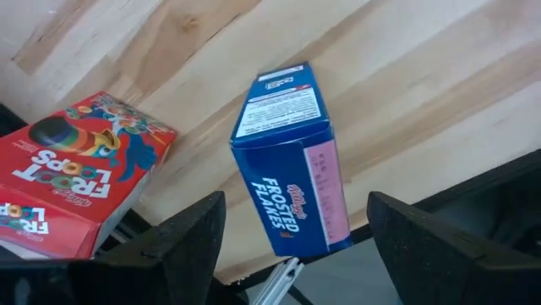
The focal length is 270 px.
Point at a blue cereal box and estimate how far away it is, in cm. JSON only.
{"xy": [292, 161], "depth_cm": 11.5}
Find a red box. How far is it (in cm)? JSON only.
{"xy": [77, 181], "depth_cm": 15.3}
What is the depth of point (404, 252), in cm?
8.2
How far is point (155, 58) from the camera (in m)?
0.212
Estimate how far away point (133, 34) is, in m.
0.204
